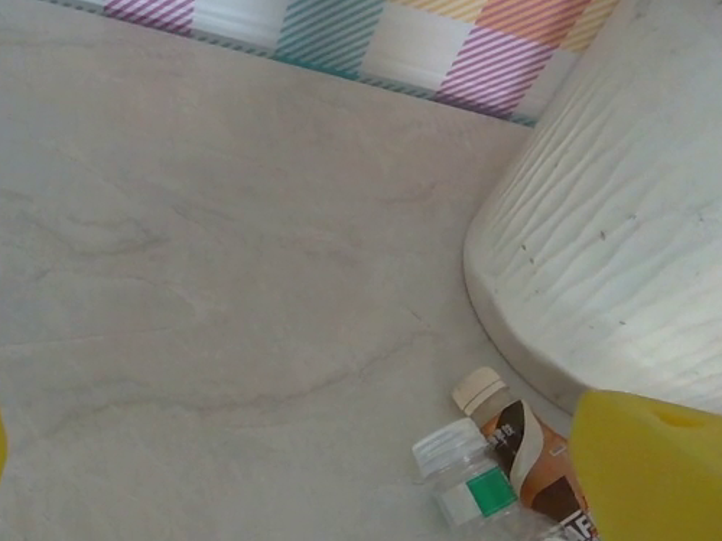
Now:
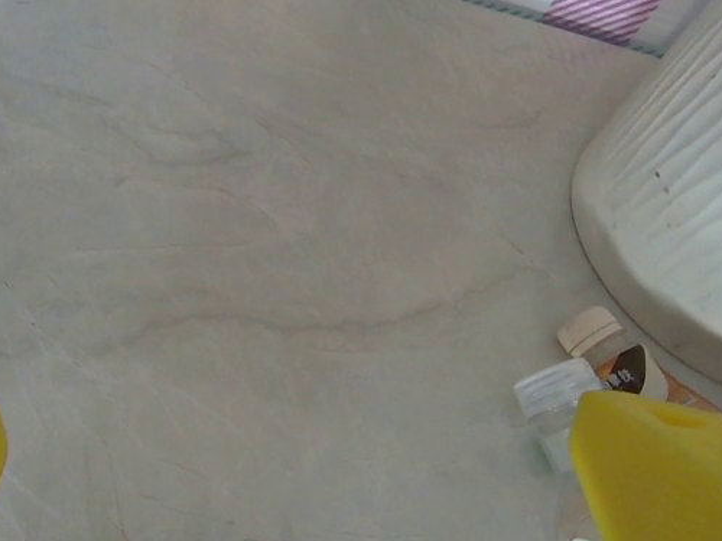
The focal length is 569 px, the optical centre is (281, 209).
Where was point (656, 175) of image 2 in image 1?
[523, 247]
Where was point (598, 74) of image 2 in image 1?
[485, 146]
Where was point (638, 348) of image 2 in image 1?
[518, 403]
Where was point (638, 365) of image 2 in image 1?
[519, 419]
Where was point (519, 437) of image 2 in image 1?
[420, 495]
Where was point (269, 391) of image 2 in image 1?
[187, 472]
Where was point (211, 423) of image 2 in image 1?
[131, 509]
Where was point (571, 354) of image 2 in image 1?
[463, 412]
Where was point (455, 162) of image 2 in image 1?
[358, 236]
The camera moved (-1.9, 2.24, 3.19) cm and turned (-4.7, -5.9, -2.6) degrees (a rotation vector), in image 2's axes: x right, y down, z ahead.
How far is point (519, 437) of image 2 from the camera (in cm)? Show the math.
Match in image 1: (420, 495)
Lens distortion: small
Without the rotation = (420, 495) rotated by (4.7, 5.9, 2.6) degrees = (465, 453)
Shift in x = 465 − 519 = -54 px
Pixels from centre = 465 − 281 = 184 px
Depth = (focal length × move right − pixels from centre × move ahead) ÷ shift = (569 × (-1.9) − 184 × 3.19) ÷ (-54) = (-1081.1 − 586.96) ÷ (-54) = -1668.06 ÷ (-54) = 30.9 cm
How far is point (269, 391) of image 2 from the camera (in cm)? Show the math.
Match in image 1: (187, 472)
Lens distortion: small
Without the rotation = (187, 472) rotated by (4.7, 5.9, 2.6) degrees = (238, 412)
Shift in x = 238 − 269 = -31 px
Pixels from centre = 238 − 281 = -43 px
Depth = (focal length × move right − pixels from centre × move ahead) ÷ shift = (569 × (-1.9) − (-43) × 3.19) ÷ (-31) = (-1081.1 − (-137.17)) ÷ (-31) = -943.93 ÷ (-31) = 30.4 cm
